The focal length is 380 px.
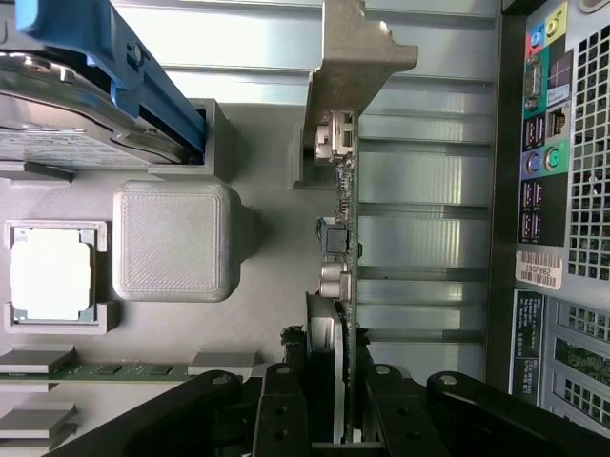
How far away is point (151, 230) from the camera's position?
8.6 centimetres

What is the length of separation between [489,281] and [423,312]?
4.3cm

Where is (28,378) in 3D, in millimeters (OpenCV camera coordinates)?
(-147, 78, 198)

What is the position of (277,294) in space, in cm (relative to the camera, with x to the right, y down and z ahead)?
(-1.6, 3.7, 22.9)

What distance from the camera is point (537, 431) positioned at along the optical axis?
3.11 inches

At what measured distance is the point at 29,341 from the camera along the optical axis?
0.725 feet

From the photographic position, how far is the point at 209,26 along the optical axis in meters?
0.23

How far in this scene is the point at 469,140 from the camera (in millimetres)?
232

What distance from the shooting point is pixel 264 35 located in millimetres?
228

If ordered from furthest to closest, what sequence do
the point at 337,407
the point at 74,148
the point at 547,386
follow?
the point at 547,386 → the point at 74,148 → the point at 337,407

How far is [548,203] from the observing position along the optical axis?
195 mm

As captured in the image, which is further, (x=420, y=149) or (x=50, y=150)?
(x=420, y=149)

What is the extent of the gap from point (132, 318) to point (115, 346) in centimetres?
2.0

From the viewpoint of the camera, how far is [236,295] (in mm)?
227

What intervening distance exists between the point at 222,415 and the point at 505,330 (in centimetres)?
18.9

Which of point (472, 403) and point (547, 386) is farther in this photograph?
point (547, 386)

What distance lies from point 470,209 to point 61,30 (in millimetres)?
223

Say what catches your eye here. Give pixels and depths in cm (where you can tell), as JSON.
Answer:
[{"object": "RAM stick", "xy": [114, 369], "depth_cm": 21.0}, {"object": "hard drive", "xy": [76, 105], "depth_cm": 9.7}, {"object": "grey tray", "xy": [268, 315], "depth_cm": 22.9}, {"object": "raised grey block", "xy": [176, 237], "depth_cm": 8.6}, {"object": "gpu", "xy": [345, 237], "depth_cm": 13.3}, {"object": "silver bracket", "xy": [355, 58]}]
